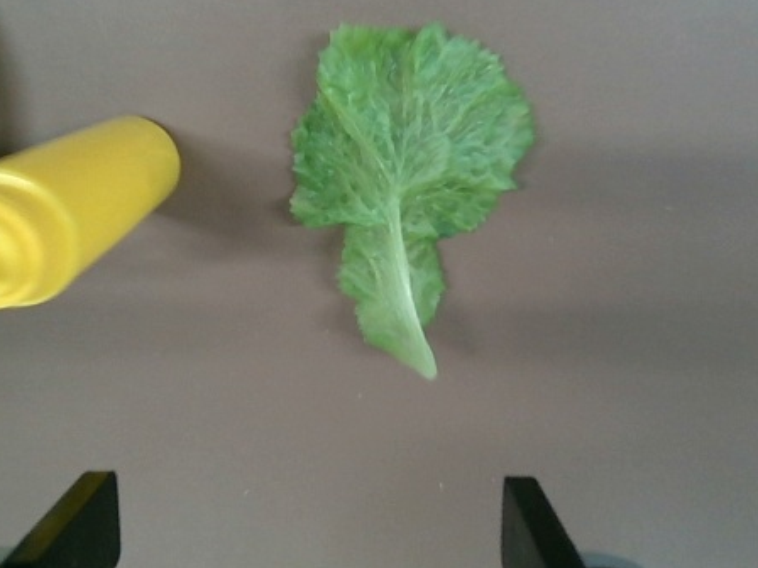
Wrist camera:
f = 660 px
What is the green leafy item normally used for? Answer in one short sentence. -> It is normally eaten in salads or sandwiches.
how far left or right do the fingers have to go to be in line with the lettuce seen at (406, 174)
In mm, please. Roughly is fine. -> 35 millimeters to the right
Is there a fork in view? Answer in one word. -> No
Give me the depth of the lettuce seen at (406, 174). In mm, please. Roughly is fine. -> 318 millimeters
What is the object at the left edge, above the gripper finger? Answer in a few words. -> A yellow plastic bottle
